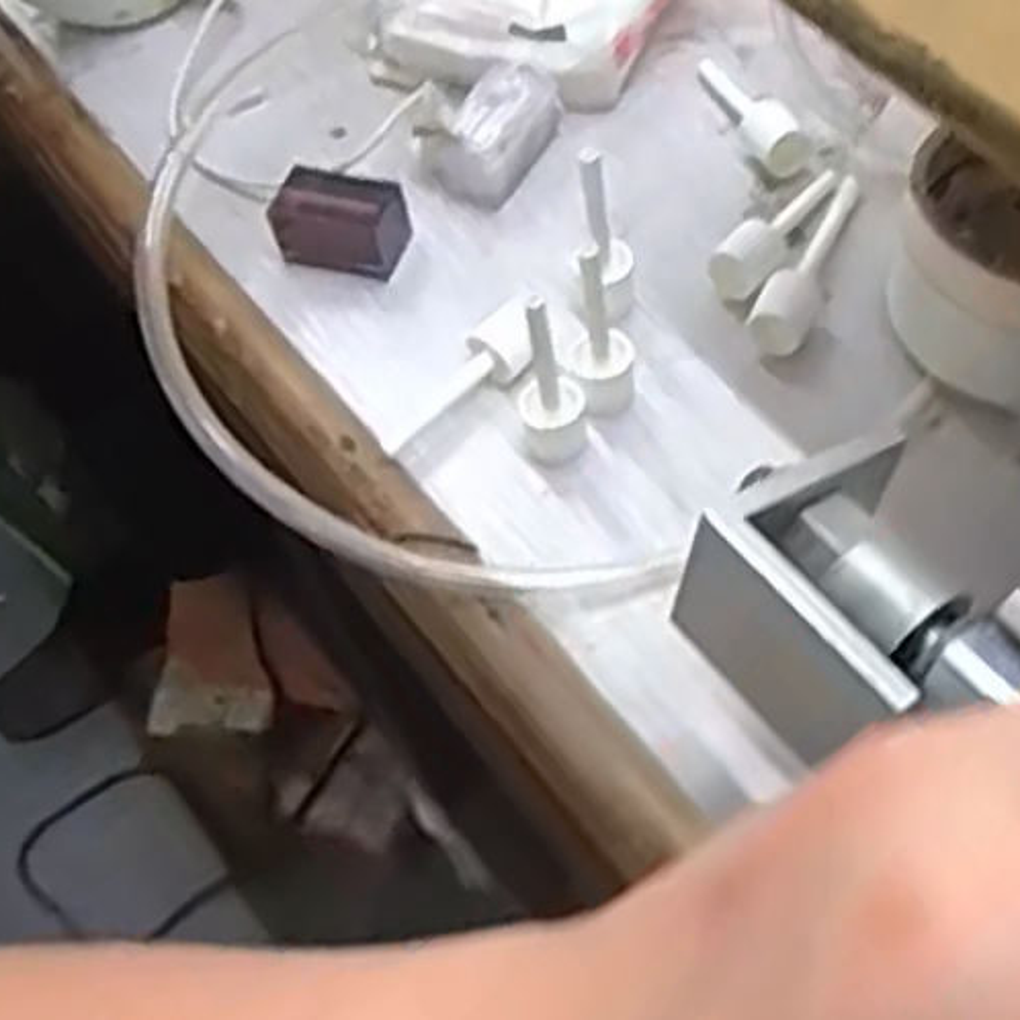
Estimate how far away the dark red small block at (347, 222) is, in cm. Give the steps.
Edge pixels: (267, 208), (411, 236)
True size ~ 4.9 cm
Size in the image = sqrt((411 - 267)**2 + (236 - 208)**2) = 147 px
Focal length ~ 1390 px
Distance from the camera = focal length * true size / size in the image = 1390 * 4.9 / 147 = 46.3 cm
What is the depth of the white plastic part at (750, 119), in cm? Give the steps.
Edge pixels: (708, 58), (791, 177)
True size ~ 5.0 cm
Size in the image = sqrt((791 - 708)**2 + (177 - 58)**2) = 145 px
Distance from the camera = focal length * true size / size in the image = 1390 * 5.0 / 145 = 47.9 cm
